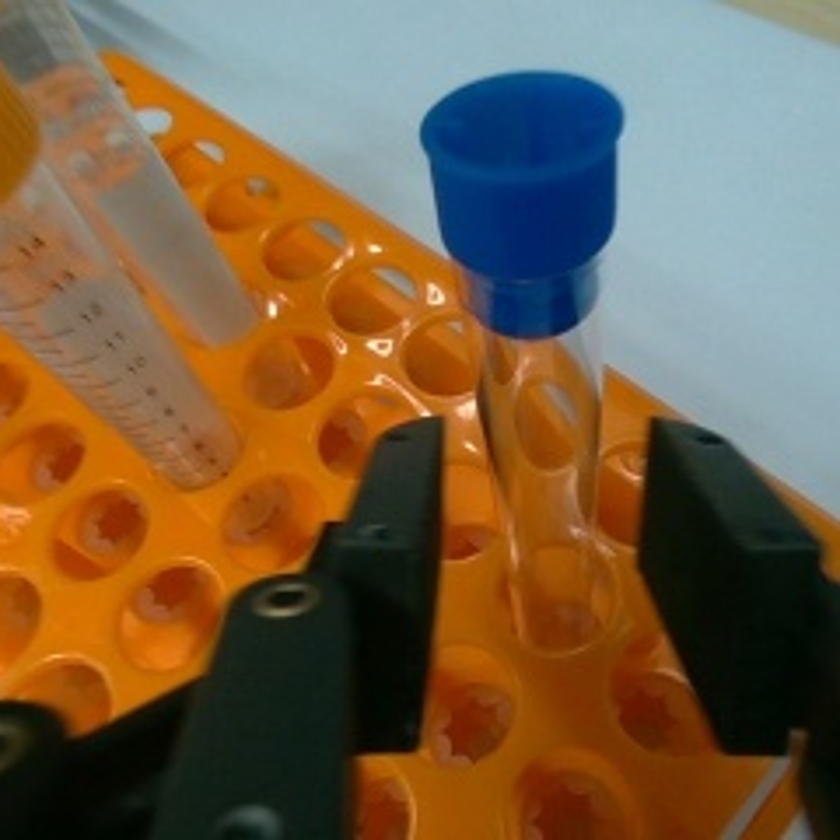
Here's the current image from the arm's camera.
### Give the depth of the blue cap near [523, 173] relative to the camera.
2.3in

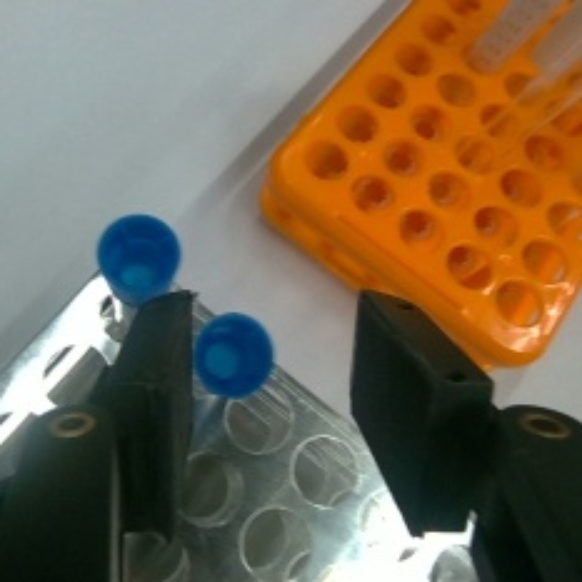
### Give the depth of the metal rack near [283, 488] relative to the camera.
5.8in

